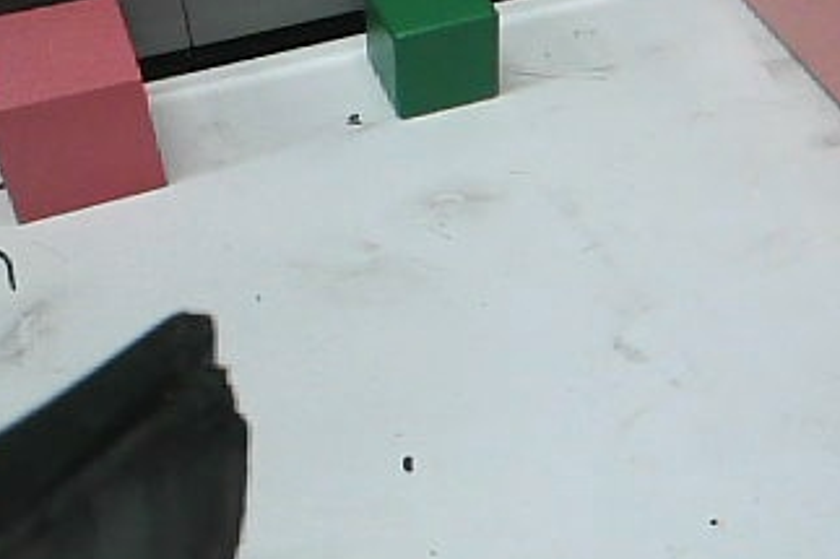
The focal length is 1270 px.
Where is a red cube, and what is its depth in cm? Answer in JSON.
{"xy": [53, 68], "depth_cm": 49.5}
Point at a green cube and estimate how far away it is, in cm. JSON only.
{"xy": [433, 27], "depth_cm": 54.7}
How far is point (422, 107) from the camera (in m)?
0.572
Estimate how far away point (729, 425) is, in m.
0.455
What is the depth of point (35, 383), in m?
0.456
